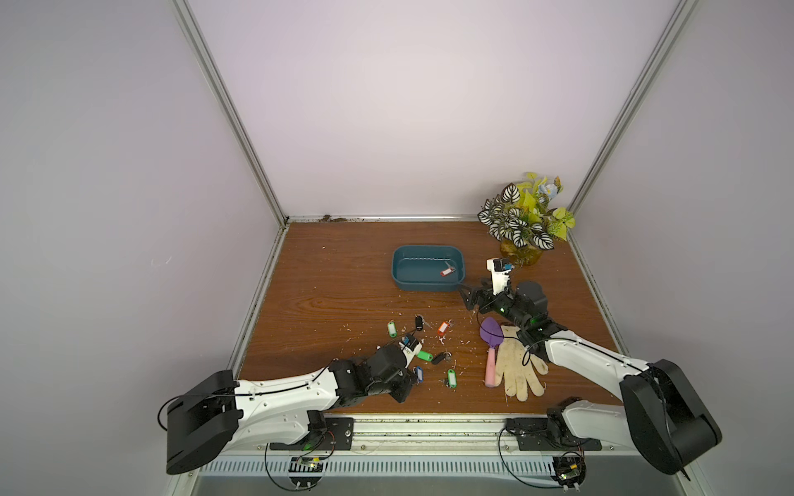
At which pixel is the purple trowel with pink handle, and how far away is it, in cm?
(492, 331), 90.8 cm
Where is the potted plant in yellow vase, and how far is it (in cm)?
(521, 217), 91.0 cm
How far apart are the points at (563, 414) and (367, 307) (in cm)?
60.5
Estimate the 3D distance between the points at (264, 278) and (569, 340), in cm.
101.1
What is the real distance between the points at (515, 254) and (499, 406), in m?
0.51
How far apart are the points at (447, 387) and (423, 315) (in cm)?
22.6
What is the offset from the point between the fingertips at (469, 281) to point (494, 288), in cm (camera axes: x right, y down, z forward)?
4.5, 0.8, -9.3
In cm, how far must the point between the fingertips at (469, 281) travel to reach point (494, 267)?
11.2
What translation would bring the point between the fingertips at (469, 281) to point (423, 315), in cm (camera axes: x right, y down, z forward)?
-12.3, 12.3, 11.3
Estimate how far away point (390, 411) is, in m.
0.79
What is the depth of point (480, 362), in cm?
86.6
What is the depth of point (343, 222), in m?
1.26
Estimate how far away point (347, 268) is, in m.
1.10
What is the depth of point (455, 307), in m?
0.99
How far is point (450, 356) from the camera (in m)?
0.87
